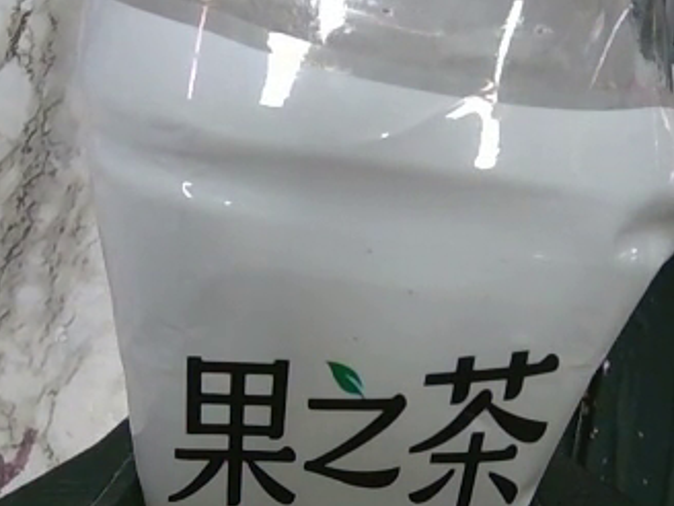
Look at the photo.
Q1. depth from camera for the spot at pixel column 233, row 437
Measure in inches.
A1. about 3.3 in

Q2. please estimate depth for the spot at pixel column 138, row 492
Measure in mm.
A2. about 96 mm

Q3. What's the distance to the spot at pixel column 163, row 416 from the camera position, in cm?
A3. about 8.7 cm

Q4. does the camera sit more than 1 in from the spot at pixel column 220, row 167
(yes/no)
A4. yes

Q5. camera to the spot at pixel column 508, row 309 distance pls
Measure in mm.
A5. about 76 mm

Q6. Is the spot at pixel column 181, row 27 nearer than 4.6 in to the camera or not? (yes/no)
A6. yes

